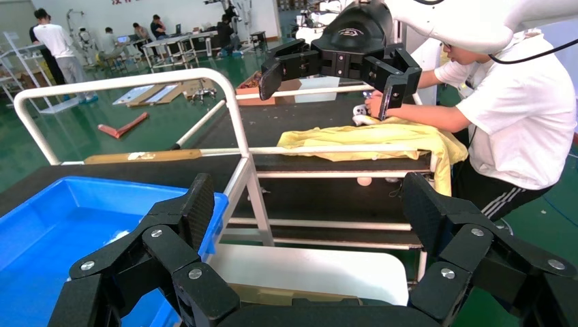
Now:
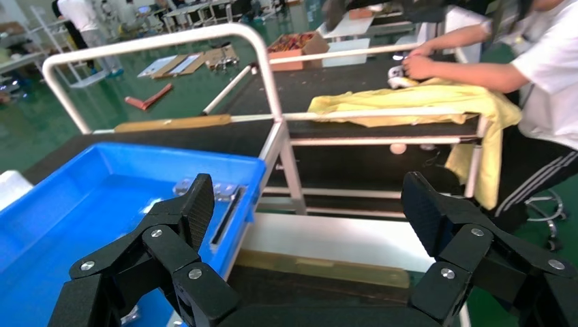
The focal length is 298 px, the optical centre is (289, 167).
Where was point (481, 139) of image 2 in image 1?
[433, 173]
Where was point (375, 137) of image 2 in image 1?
[339, 171]
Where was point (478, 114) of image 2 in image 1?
[430, 151]
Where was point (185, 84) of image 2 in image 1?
[161, 113]
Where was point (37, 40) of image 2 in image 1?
[7, 65]
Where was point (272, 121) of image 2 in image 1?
[239, 156]
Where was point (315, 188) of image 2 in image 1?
[282, 219]
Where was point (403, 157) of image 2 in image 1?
[368, 188]
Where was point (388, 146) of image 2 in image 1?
[355, 179]
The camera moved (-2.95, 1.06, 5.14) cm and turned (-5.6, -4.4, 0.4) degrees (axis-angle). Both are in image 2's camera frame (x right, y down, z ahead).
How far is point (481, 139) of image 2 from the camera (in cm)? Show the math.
Same point in image 1: (433, 173)
Lens distortion: small
With the camera's turn undone = (433, 173) rotated by (5.6, 4.4, -0.4) degrees = (463, 142)
Parallax in x = 463 - 481 = -18 px
Pixels from centre = 463 - 289 = 174 px
Depth = (focal length · move right - pixels from centre · move ahead) / parallax = (298 · (-2.95) - 174 · 5.14) / (-18) = (-879.1 - 894.36) / (-18) = -1773.46 / (-18) = 98.5 cm
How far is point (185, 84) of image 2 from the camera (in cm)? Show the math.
Same point in image 1: (161, 113)
Lens distortion: small
With the camera's turn undone = (161, 113) rotated by (5.6, 4.4, -0.4) degrees = (184, 85)
Parallax in x = 184 - 185 = -1 px, too small to triangulate
Depth by eye ≈ 445.0 cm
